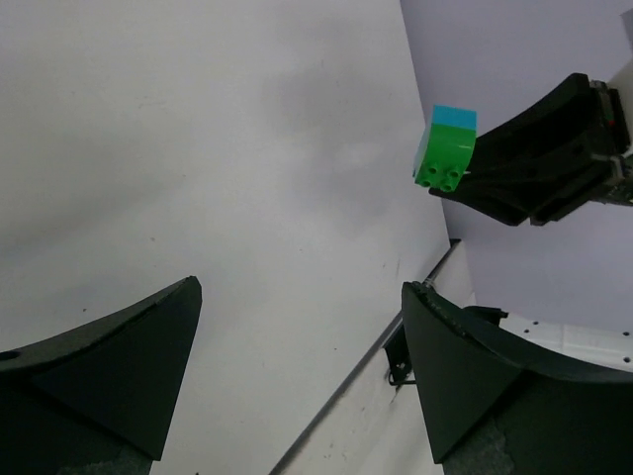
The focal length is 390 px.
As far as I can tell, the spot at pixel (x=503, y=182) is 0.293 m from the camera.
The Euclidean distance from the spot at pixel (x=123, y=377) to the spot at pixel (x=154, y=279) measures 0.246 m.
Measured from the camera, the spot at pixel (x=303, y=242) is 0.466 m away.
The spot at pixel (x=227, y=461) lies at roughly 0.371 m from the camera.
In camera coordinates, the spot at pixel (x=123, y=377) has a depth of 0.092 m.
The camera depth at the spot at pixel (x=24, y=97) is 0.256 m.
Of the two, the spot at pixel (x=154, y=279) and the spot at pixel (x=510, y=446), the farther is the spot at pixel (x=154, y=279).
